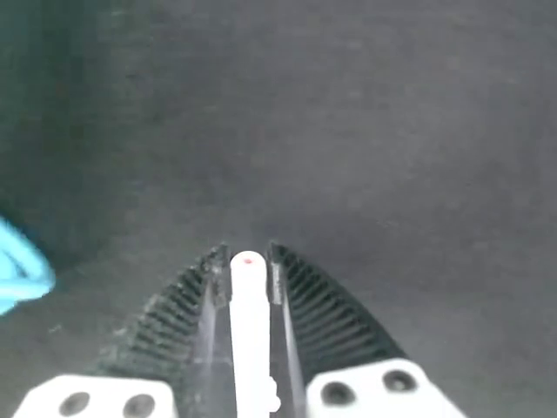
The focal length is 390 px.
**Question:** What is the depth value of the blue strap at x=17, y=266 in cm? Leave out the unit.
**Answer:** 14.0

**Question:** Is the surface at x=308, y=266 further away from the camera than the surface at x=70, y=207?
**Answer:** nope

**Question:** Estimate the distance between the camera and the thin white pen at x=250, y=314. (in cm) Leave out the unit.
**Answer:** 12.7

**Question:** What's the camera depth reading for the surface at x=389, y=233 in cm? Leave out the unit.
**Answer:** 14.7

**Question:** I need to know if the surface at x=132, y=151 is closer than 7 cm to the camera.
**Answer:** nope

